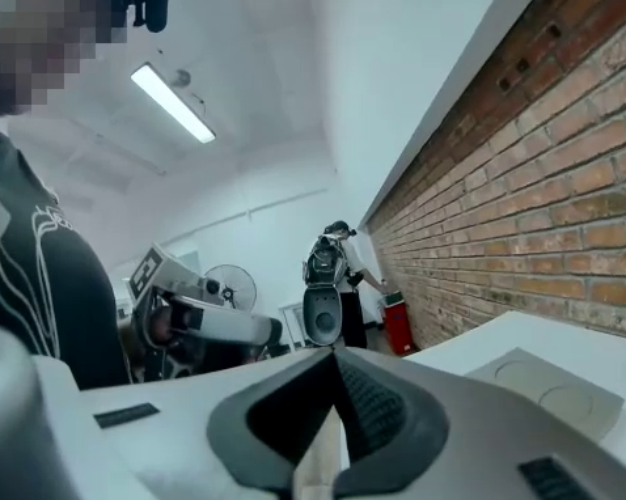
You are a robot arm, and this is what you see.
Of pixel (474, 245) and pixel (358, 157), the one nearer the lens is pixel (474, 245).
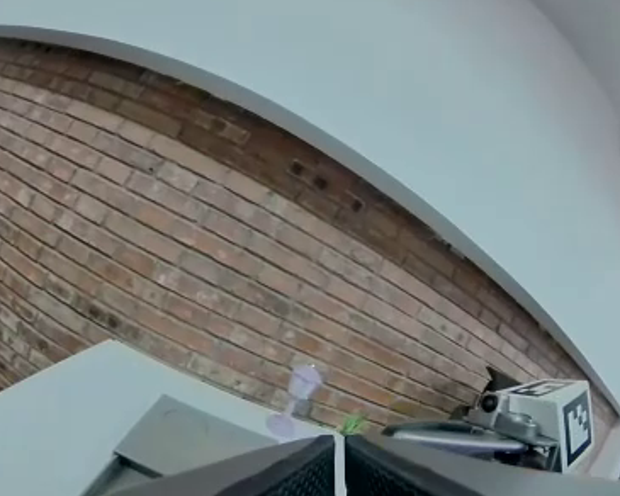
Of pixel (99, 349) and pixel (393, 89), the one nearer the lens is pixel (99, 349).
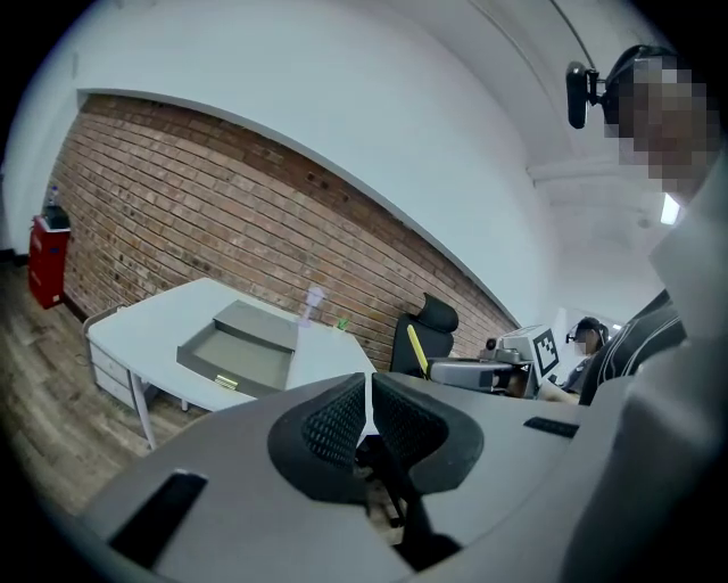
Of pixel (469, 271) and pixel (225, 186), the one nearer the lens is pixel (225, 186).
